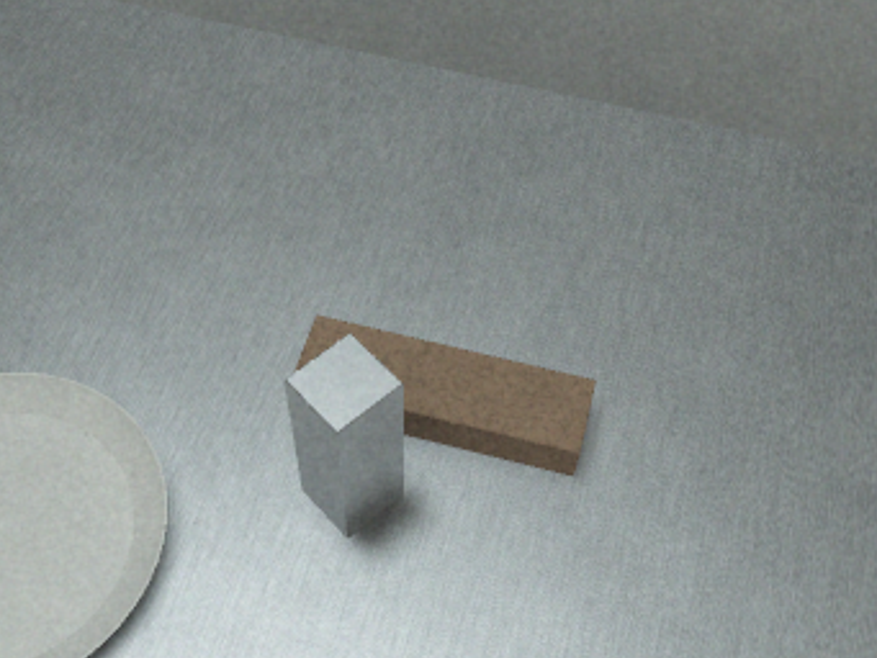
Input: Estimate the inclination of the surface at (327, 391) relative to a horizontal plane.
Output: 0°
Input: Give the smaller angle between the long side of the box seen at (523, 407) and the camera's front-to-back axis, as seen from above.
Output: 77°
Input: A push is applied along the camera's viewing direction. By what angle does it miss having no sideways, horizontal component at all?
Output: 34°
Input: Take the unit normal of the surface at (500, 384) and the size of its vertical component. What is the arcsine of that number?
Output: 90°
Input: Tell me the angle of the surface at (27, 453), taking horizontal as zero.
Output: 0°
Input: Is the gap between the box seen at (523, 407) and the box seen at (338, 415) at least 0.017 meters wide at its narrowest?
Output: No
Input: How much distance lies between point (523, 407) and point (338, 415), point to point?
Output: 0.121 meters
